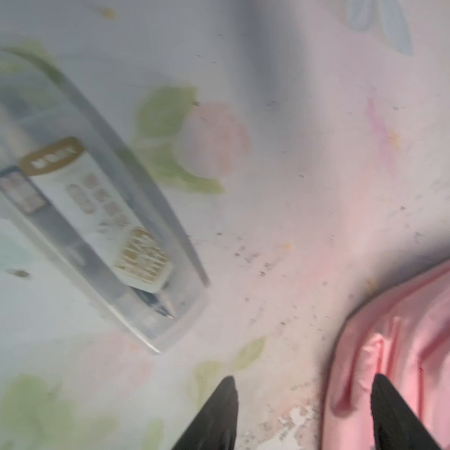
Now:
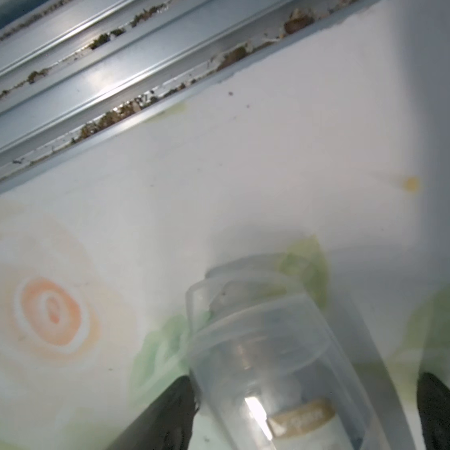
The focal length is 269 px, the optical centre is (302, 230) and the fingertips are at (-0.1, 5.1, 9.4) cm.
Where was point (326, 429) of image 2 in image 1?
[79, 163]
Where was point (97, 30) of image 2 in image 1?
out of view
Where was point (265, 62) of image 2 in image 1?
out of view
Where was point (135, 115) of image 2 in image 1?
out of view
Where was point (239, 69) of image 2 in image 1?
out of view
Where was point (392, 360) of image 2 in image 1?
[135, 147]
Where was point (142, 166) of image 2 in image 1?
out of view
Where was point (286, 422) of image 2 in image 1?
[42, 159]
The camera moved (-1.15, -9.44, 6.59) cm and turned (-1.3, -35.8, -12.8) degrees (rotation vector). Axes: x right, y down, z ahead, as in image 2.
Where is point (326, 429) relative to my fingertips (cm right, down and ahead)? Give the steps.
In image 1: (79, 163)
Lens distortion: small
With the camera's turn undone = (79, 163) rotated by (1.3, 35.8, 12.8) degrees = (298, 151)
Shift in y = 151 - 429 = -278 px
Pixels from centre = 151 - 230 = -79 px
Depth = (focal length * move down - pixels from centre * move ahead) / shift = (269 * (-9.44) - (-79) * 6.59) / (-278) = (-2539.36 - (-520.61)) / (-278) = -2018.75 / (-278) = 7.3 cm
Right of the camera ~ 0.7 cm
Down from the camera ~ 5.0 cm
From the fingertips = (right, down, depth) - fingertips = (0.7, 5.0, 7.3) - (-0.1, 5.1, 9.4) = (0.8, -0.1, -2.1) cm
Is that point where the fingertips would close? maybe
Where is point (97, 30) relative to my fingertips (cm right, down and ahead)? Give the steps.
In image 1: out of view, so can't triangulate
Estimated depth ~ 8.8 cm
Right of the camera ~ -6.6 cm
Down from the camera ~ -6.1 cm
From the fingertips = (right, down, depth) - fingertips = (-6.6, -6.1, 8.8) - (-0.1, 5.1, 9.4) = (-6.5, -11.2, -0.6) cm
Is that point where the fingertips would close? no
